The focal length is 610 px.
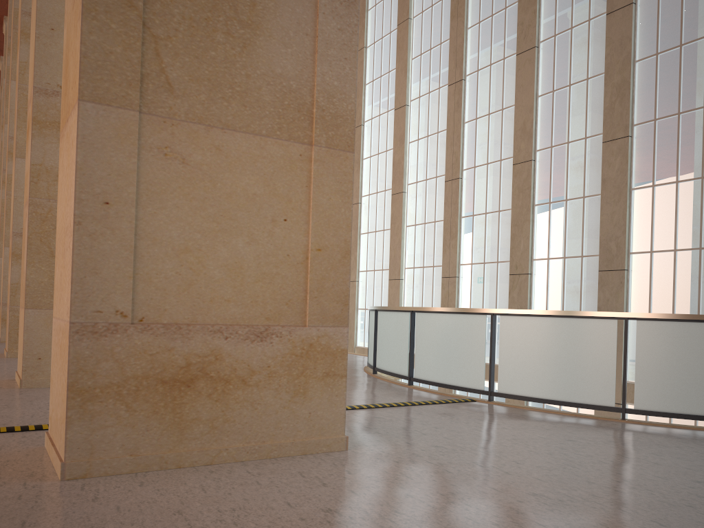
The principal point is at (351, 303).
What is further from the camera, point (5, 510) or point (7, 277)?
point (7, 277)

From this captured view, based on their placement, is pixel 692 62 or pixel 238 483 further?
pixel 692 62

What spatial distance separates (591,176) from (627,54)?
320 cm

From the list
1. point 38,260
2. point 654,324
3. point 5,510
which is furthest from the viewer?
point 38,260

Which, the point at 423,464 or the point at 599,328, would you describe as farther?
the point at 599,328

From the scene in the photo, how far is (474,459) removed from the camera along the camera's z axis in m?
6.94

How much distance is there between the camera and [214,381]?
6.35 metres

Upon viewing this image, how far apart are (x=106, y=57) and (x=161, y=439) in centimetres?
373

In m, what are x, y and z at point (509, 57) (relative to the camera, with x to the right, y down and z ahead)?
(5.15, -8.04, 19.84)

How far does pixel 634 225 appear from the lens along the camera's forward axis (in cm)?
1583

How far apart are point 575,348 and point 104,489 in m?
7.86

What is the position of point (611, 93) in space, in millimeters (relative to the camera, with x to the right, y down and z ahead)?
(6989, -5656, 16383)

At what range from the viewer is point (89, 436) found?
573 centimetres

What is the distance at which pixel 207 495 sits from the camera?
5305mm

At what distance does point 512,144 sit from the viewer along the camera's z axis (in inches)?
772

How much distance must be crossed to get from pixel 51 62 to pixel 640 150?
1382 centimetres

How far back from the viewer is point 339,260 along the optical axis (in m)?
7.13

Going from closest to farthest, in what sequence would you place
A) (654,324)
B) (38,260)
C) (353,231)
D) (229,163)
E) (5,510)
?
(5,510), (229,163), (654,324), (38,260), (353,231)

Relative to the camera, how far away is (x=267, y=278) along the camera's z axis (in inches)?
263

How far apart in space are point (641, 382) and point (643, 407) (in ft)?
1.30

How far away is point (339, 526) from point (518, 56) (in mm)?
18310

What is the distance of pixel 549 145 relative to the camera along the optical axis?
18304mm

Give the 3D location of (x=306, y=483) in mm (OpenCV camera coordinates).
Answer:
(-433, 1702, 5758)
